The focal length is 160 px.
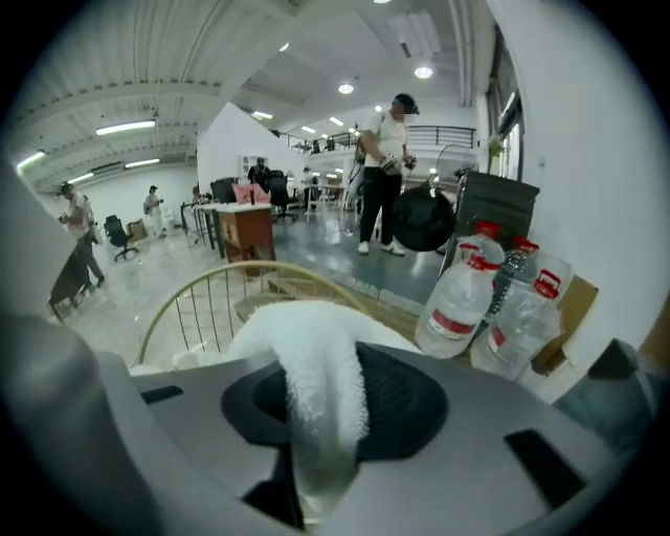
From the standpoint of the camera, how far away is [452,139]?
3.713 meters

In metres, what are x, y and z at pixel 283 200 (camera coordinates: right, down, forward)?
(-1.141, -1.443, 3.287)

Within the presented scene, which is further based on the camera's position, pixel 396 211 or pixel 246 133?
pixel 246 133

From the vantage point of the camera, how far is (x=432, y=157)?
4365 mm

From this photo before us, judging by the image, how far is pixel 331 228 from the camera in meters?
2.760

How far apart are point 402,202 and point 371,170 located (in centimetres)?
50.8

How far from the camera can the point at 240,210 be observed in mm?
1293

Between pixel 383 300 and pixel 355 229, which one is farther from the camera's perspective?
pixel 355 229

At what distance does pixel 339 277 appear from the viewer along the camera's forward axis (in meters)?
1.233

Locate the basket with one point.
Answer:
[254,266]

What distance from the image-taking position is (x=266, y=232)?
5.159 feet

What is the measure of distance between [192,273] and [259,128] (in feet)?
16.111

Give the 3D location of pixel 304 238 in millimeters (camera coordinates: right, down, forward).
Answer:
(-431, -384, 2209)

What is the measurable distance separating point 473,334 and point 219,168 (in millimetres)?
5373

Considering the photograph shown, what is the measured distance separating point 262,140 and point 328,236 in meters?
4.570

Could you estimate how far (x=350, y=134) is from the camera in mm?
5673

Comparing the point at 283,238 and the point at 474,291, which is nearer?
the point at 474,291

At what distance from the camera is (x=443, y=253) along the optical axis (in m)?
1.781
